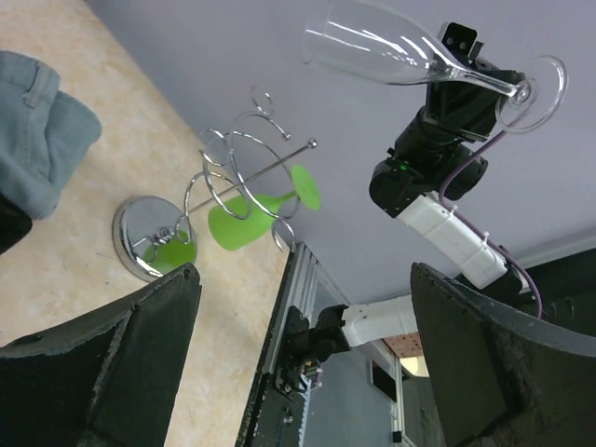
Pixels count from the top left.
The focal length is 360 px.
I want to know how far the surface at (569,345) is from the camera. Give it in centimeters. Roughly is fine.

Approximately 7 centimeters.

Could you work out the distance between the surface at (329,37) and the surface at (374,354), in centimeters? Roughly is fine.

approx 99 centimeters

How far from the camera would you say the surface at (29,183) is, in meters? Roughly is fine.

It's about 0.39 meters away.

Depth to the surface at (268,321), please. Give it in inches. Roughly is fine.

Depth: 29 inches.

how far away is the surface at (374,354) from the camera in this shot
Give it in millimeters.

Somewhere near 1085 millimeters.

